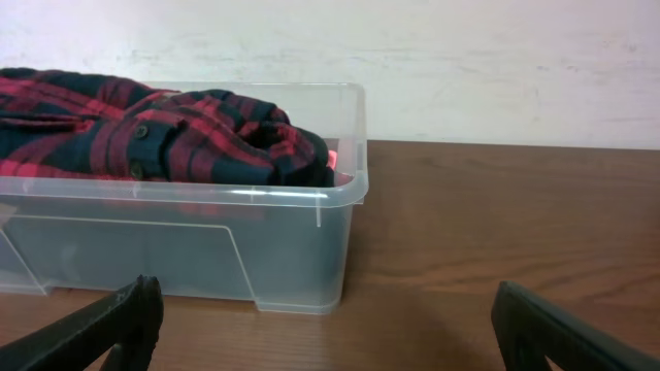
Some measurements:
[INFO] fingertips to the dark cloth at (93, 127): 220 mm
